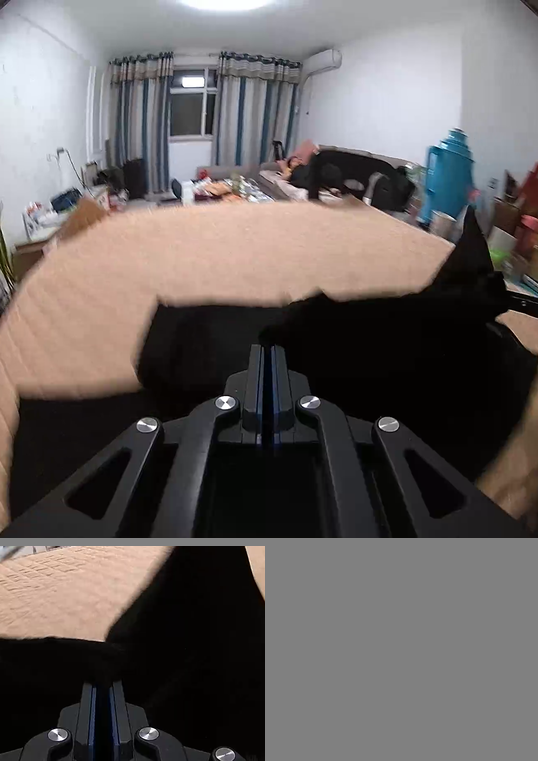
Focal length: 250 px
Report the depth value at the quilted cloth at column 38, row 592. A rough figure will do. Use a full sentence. The quilted cloth at column 38, row 592 is at a depth of 444 millimetres.
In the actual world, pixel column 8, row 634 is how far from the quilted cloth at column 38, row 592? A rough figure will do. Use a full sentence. The vector from pixel column 8, row 634 to the quilted cloth at column 38, row 592 has a length of 129 millimetres.
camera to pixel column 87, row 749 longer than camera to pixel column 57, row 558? No
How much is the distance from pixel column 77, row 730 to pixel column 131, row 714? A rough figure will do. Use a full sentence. The distance of pixel column 77, row 730 from pixel column 131, row 714 is about 24 millimetres.
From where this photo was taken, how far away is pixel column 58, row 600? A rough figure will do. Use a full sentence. The camera sees pixel column 58, row 600 at a depth of 409 millimetres.
